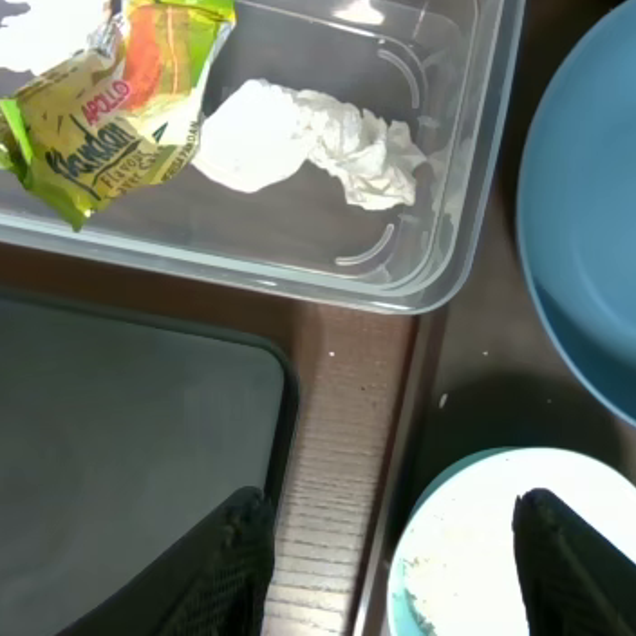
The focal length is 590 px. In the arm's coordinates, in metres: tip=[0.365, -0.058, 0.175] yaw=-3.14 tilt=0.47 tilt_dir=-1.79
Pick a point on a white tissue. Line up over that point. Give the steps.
White tissue: pixel (275, 129)
Where the gripper would land: (344, 383)
Error right in the image: about -0.031 m
Error up in the image: about 0.109 m
Image right, in the arm's axes = (cos(yaw), sin(yaw)) = (cos(-3.14), sin(-3.14)) = (-1.000, -0.002)
Image up, in the arm's axes = (-sin(yaw), cos(yaw)) = (0.002, -1.000)
Move = error right * image right + error up * image up = -0.031 * (-1.000, -0.002) + 0.109 * (0.002, -1.000) = (0.031, -0.109) m
Goal = tip + move = (0.365, -0.058) + (0.031, -0.109) = (0.396, -0.167) m
Distance to move = sqrt(0.031^2 + (-0.109)^2) = 0.113 m
Lined up before moving (within 0.02 m)? 0.113 >= 0.02, so no
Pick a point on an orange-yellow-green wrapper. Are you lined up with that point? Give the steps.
Orange-yellow-green wrapper: pixel (91, 132)
Where the gripper would land: (344, 383)
Error right in the image: about -0.096 m
Error up in the image: about 0.098 m
Image right, in the arm's axes = (cos(yaw), sin(yaw)) = (cos(-3.14), sin(-3.14)) = (-1.000, -0.002)
Image up, in the arm's axes = (-sin(yaw), cos(yaw)) = (0.002, -1.000)
Move = error right * image right + error up * image up = -0.096 * (-1.000, -0.002) + 0.098 * (0.002, -1.000) = (0.096, -0.098) m
Goal = tip + move = (0.365, -0.058) + (0.096, -0.098) = (0.461, -0.156) m
Distance to move = sqrt(0.096^2 + (-0.098)^2) = 0.137 m
Lined up (within 0.02 m)? 0.137 >= 0.02, so no
